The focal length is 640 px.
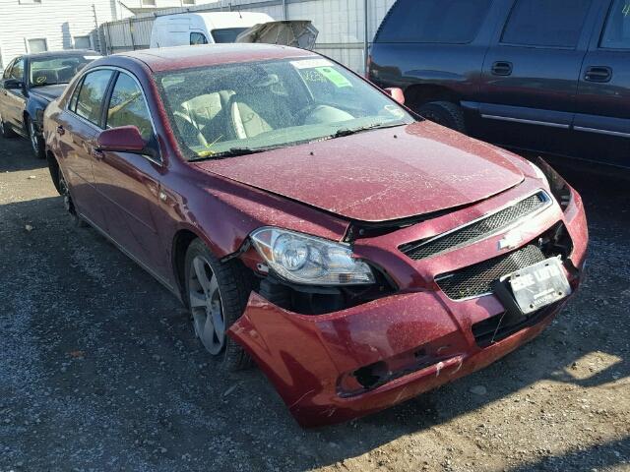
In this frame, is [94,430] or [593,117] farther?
[593,117]

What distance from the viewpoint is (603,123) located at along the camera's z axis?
5.00 metres

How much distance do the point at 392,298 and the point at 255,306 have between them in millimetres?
601

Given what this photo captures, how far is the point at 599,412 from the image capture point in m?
2.95

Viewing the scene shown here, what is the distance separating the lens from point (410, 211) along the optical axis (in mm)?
2865

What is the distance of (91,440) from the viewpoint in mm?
3023

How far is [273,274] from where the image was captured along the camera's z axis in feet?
9.23

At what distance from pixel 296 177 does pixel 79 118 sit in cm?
271

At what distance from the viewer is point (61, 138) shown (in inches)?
215

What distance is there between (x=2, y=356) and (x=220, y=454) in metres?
1.79

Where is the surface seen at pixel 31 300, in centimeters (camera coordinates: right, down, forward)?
(-206, 47, 464)

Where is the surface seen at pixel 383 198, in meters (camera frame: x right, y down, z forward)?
(0.32, -0.18, 2.97)

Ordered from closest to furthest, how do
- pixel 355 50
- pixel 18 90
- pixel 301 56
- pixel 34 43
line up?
1. pixel 301 56
2. pixel 18 90
3. pixel 355 50
4. pixel 34 43

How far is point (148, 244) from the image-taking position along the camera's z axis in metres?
4.06

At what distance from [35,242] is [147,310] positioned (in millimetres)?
2155

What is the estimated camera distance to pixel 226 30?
12680 millimetres

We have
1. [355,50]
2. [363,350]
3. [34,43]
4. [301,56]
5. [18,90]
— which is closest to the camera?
[363,350]

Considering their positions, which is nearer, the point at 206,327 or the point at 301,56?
the point at 206,327

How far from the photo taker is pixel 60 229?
20.4ft

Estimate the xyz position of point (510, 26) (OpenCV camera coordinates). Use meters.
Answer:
(1.76, -1.89, 5.76)

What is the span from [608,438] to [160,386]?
7.21 feet

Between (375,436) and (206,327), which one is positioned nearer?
(375,436)

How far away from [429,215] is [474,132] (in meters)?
3.42
